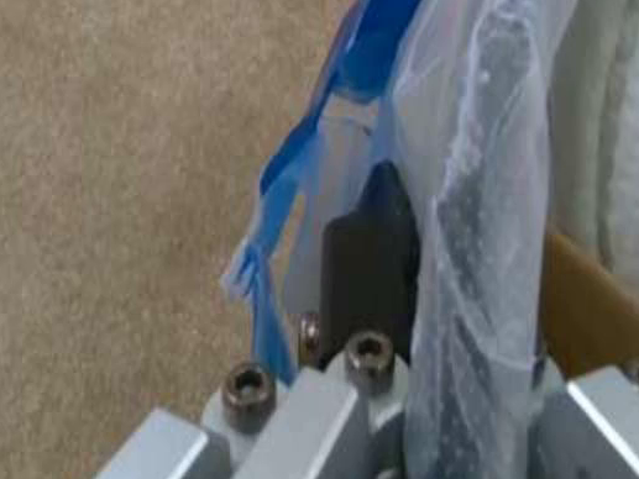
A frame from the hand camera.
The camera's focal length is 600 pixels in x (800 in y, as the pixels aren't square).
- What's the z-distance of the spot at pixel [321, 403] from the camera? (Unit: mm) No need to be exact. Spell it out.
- Eighty-six millimetres.
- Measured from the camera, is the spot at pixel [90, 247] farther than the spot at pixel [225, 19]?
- No.
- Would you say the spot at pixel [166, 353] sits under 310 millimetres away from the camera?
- No.
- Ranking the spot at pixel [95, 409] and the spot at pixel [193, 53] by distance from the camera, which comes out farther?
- The spot at pixel [193, 53].
